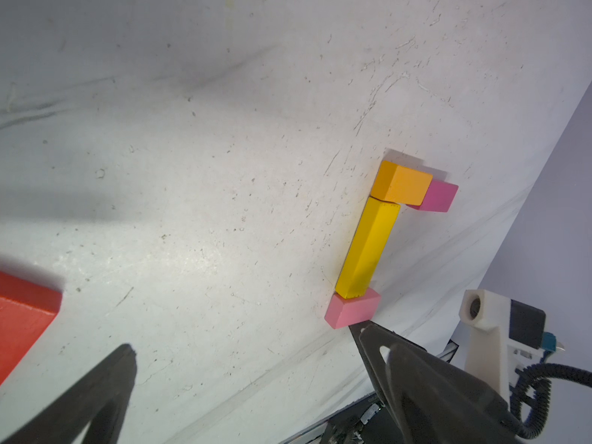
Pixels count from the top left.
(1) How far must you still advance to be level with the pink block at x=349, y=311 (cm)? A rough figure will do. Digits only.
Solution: 12
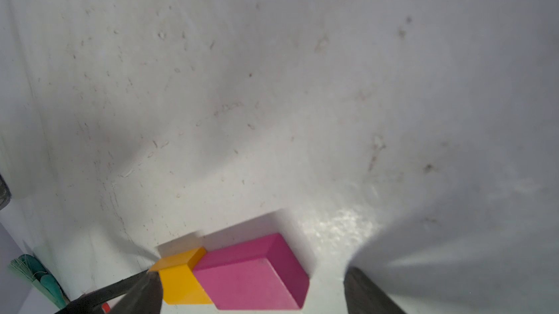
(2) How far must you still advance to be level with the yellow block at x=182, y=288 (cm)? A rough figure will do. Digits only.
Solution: 3
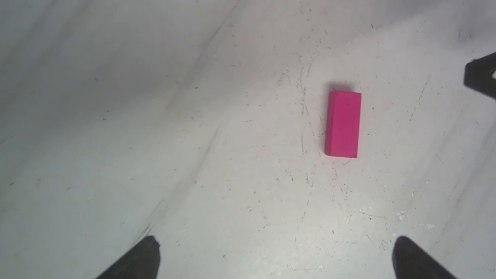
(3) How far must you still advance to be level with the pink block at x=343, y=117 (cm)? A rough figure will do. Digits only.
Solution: 14
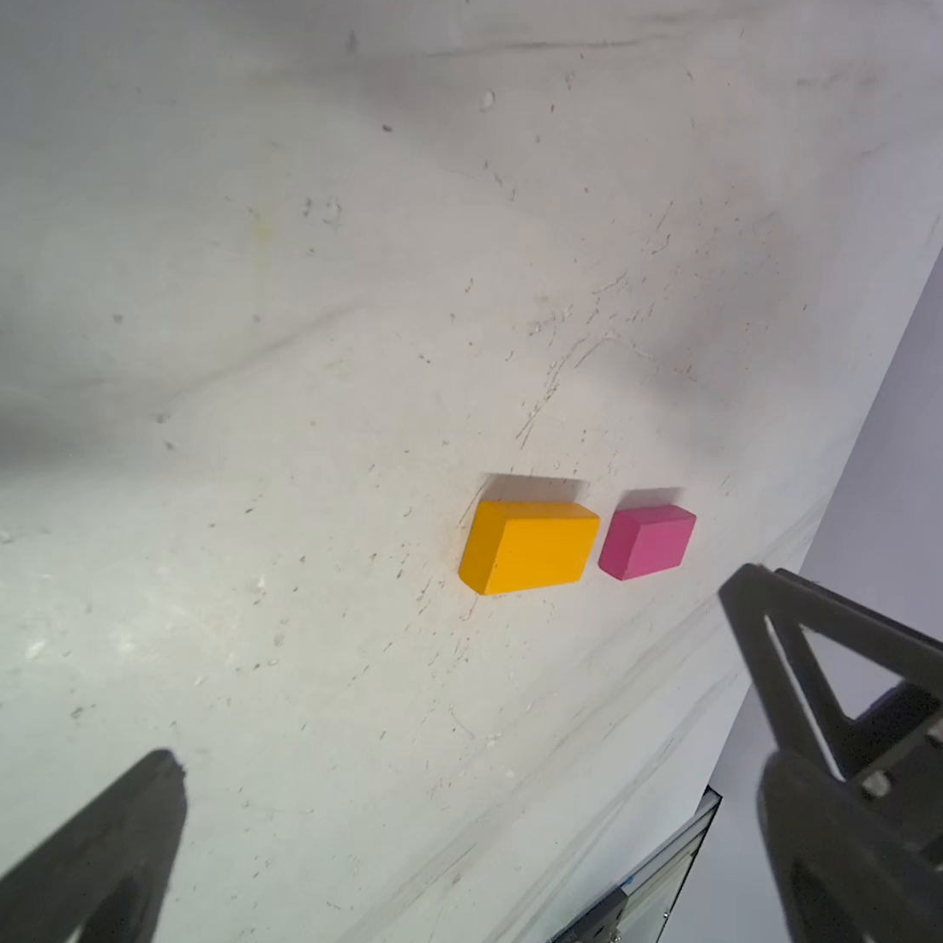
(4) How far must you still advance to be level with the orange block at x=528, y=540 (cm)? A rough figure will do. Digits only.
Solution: 11
